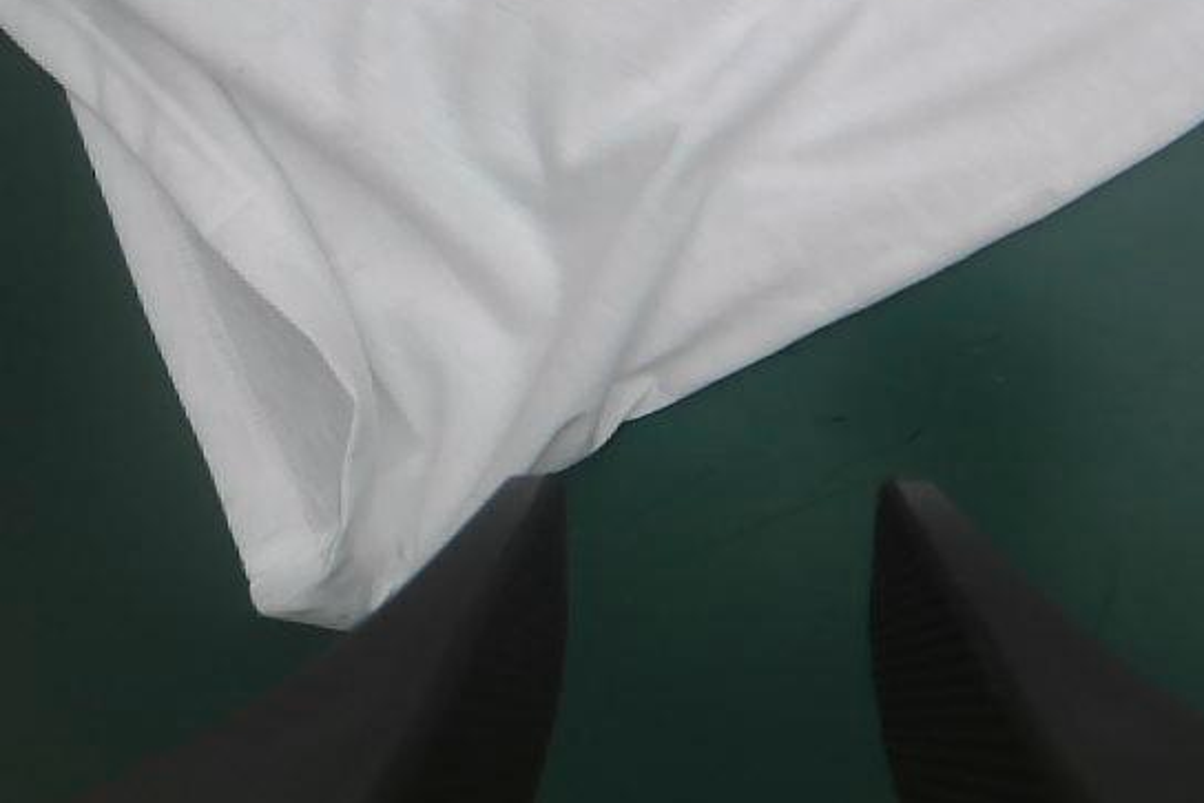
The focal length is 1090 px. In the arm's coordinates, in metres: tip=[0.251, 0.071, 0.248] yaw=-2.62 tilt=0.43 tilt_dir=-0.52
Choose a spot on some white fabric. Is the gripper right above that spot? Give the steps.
White fabric: pixel (503, 109)
Where the gripper would land: (851, 397)
Error right in the picture ≈ -0.093 m
Error up in the picture ≈ 0.075 m
Picture right, in the arm's axes = (cos(yaw), sin(yaw)) = (cos(-2.62), sin(-2.62)) = (-0.867, -0.498)
Picture up, in the arm's axes = (-sin(yaw), cos(yaw)) = (0.498, -0.867)
Move = error right × picture right + error up × picture up = -0.093 × (-0.867, -0.498) + 0.075 × (0.498, -0.867) = (0.118, -0.019) m
Target = tip + move = (0.251, 0.071) + (0.118, -0.019) = (0.369, 0.052) m
Distance to move = √(0.118² + (-0.019)²) = 0.120 m
Lined up (within 0.02 m)? 0.120 ≥ 0.02, so no
